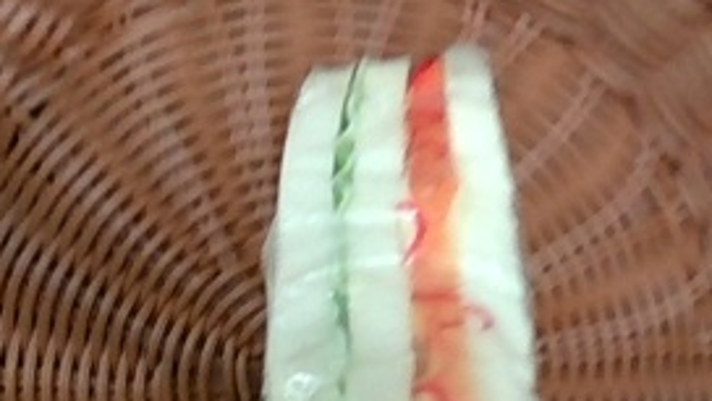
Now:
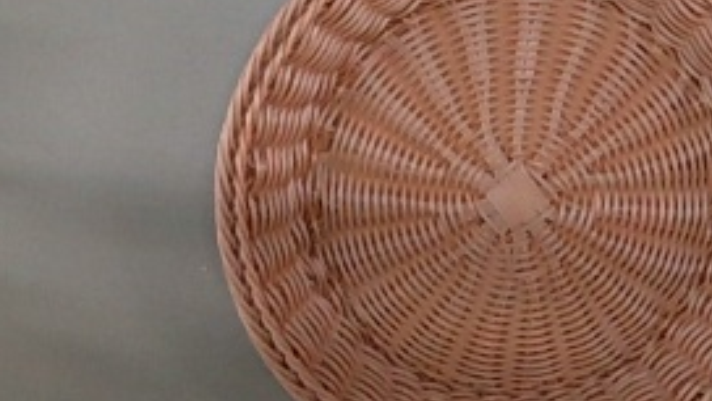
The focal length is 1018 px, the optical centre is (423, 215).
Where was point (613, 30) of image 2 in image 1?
[614, 154]
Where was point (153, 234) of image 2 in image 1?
out of view
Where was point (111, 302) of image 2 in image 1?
out of view
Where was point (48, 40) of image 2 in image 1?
out of view
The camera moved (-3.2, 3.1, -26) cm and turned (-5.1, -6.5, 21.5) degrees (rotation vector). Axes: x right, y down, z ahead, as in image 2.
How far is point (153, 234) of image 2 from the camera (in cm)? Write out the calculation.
Match in image 1: out of view, so can't triangulate
Depth ≈ 55.6 cm
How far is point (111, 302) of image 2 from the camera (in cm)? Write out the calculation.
Match in image 1: out of view, so can't triangulate
Depth ≈ 56.4 cm
